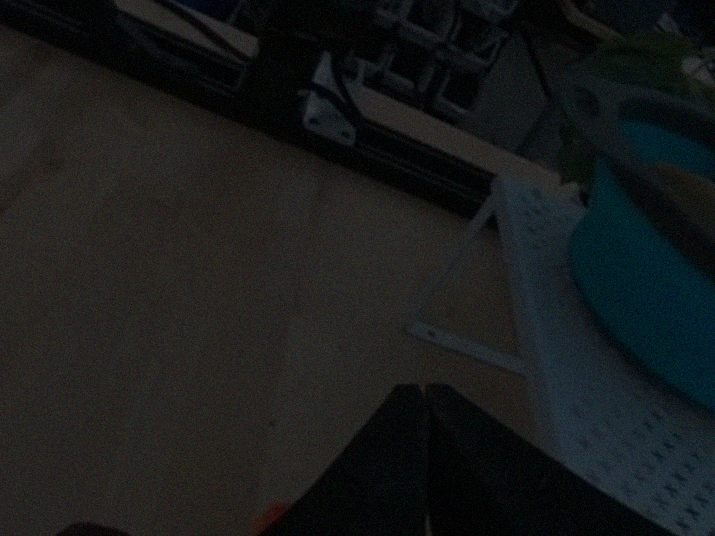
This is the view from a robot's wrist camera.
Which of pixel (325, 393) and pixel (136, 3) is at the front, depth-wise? pixel (325, 393)
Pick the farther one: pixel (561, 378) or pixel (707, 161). pixel (707, 161)
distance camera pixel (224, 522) 0.320 m
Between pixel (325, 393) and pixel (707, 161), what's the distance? 0.261 m
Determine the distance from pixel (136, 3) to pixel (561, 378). 0.586 m
